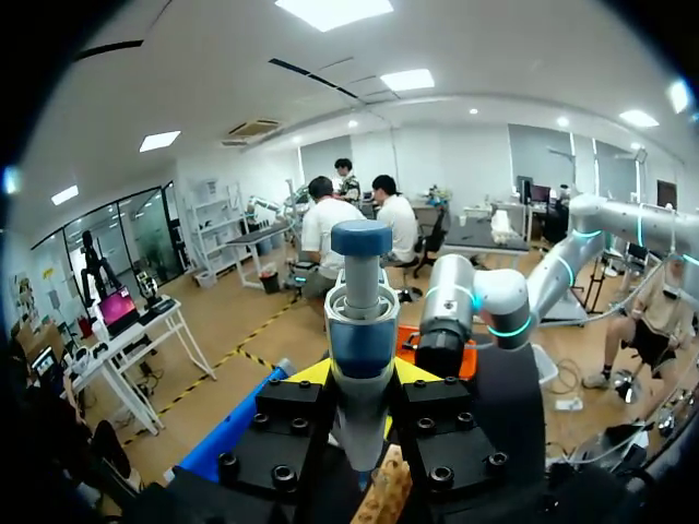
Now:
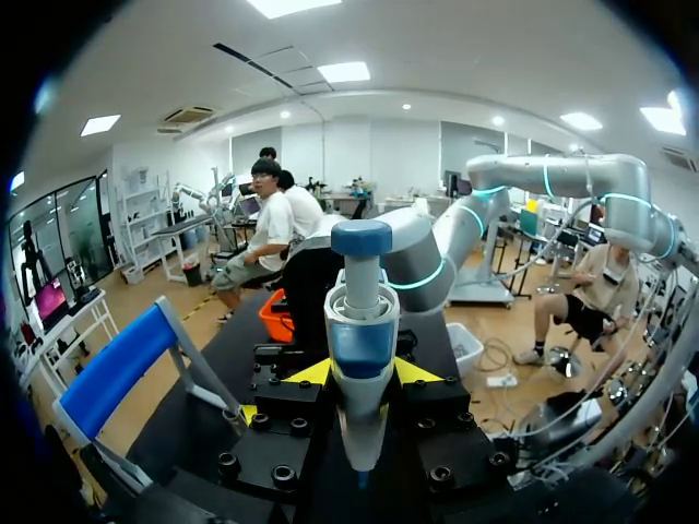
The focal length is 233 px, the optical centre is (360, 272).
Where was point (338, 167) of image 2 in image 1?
[410, 175]
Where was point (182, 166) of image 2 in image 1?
[252, 176]
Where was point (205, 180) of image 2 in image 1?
[276, 188]
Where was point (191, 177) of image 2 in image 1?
[261, 185]
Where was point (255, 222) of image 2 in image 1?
hidden
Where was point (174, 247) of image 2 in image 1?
[249, 253]
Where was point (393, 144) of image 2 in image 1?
[464, 150]
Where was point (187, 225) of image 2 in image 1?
[263, 235]
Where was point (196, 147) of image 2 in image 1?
[264, 158]
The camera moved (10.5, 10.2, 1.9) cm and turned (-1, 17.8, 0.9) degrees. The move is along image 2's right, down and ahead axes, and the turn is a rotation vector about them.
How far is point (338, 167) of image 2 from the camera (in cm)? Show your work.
Same point in image 1: (410, 175)
Lens distortion: too large to triangulate
Depth by eye ≈ 483.3 cm
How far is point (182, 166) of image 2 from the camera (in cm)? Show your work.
Same point in image 1: (252, 176)
Lens distortion: too large to triangulate
Depth by eye ≈ 366.6 cm
